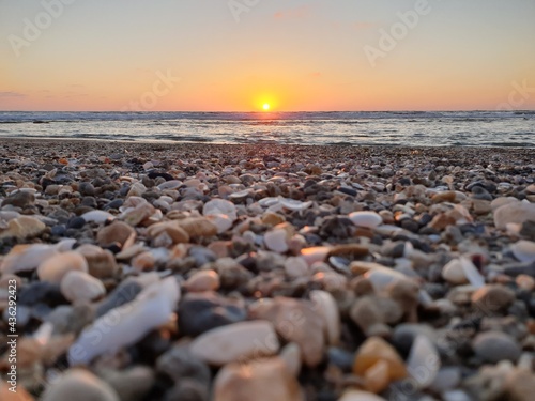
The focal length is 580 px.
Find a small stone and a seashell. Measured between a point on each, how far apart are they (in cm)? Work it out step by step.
Small stone: at (235, 342), depth ~ 16.8 cm
Seashell: at (126, 322), depth ~ 17.4 cm
Gap in the image plane ~ 3.3 cm
Depth gap = 17.4 - 16.8 = 0.6 cm
Straight-line distance = sqrt(gap in the image plane**2 + depth gap**2) = sqrt(3.3**2 + 0.6**2) = 3.4 cm
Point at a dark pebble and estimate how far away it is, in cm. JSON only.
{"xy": [207, 313], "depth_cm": 18.2}
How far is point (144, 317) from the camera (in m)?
0.176
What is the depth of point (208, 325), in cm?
17.9
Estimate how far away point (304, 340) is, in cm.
17.2
